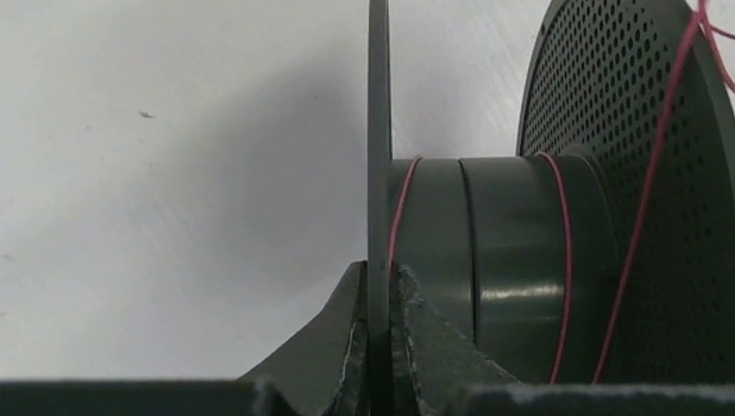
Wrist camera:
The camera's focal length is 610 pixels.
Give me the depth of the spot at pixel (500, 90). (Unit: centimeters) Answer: About 33.0 cm.
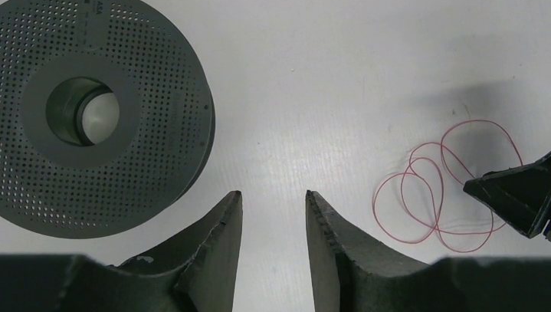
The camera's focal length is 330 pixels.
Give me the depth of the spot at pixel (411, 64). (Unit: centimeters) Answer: About 36.2 cm.
